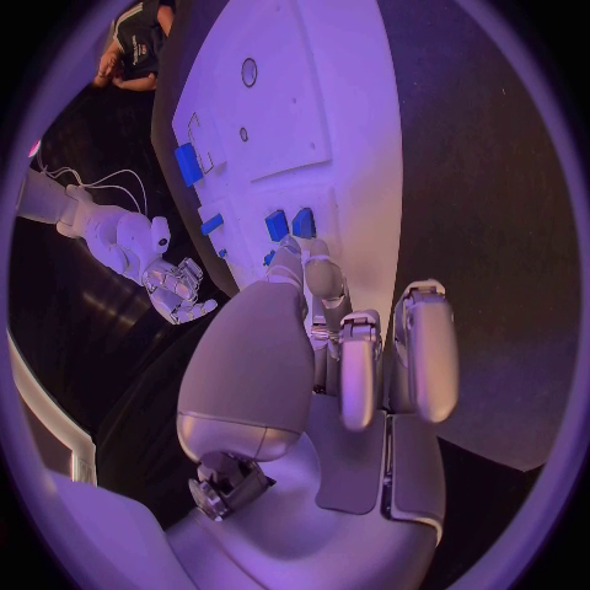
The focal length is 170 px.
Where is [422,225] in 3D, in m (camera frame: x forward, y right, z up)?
(0.092, 0.087, 0.038)

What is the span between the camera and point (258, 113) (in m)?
0.111

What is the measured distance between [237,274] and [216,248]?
7.4 centimetres

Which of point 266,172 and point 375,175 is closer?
point 375,175

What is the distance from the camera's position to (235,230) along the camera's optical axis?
0.255 m

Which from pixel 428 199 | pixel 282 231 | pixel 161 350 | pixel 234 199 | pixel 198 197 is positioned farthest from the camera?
pixel 161 350

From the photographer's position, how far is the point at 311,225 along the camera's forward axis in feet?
0.464

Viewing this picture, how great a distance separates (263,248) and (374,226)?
167 mm

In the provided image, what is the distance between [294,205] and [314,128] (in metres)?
0.061

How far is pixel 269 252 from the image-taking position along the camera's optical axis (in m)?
0.230

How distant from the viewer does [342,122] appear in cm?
8.6

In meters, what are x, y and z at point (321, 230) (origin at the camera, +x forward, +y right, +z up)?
(0.144, 0.022, 0.046)

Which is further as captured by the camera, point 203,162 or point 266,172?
point 203,162

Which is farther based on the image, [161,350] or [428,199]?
[161,350]

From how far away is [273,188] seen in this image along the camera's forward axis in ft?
0.528

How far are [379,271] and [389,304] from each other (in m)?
0.031

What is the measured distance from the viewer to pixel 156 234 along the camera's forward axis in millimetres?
262

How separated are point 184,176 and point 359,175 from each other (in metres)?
0.290

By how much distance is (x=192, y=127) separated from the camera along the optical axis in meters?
0.155

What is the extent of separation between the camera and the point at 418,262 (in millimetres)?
107

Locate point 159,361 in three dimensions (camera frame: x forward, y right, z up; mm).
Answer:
(847, -931, -367)

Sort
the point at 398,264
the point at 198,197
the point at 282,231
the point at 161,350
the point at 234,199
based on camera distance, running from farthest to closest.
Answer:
the point at 161,350 > the point at 198,197 > the point at 234,199 > the point at 282,231 > the point at 398,264

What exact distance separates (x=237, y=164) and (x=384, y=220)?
0.574 feet
